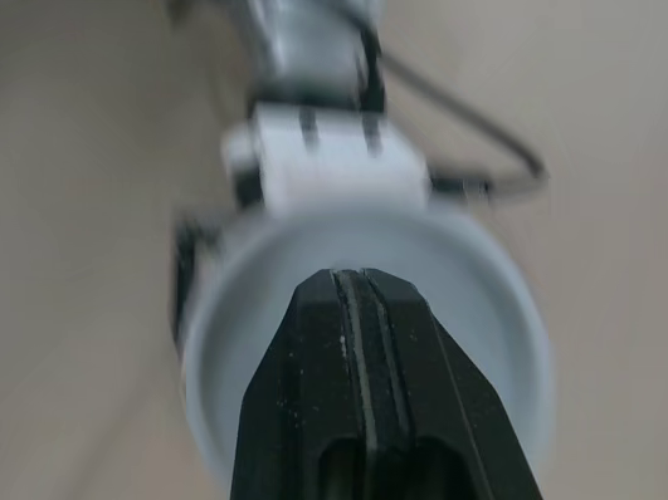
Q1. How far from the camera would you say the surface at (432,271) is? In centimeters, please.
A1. About 10.9 cm.

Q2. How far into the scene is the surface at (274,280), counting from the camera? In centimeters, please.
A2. Roughly 10.0 cm from the viewpoint.

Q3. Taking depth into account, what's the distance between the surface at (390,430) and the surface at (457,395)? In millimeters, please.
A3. ~10 mm

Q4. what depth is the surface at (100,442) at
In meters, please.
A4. Estimated at 0.205 m.

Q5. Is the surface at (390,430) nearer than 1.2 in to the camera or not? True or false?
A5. false

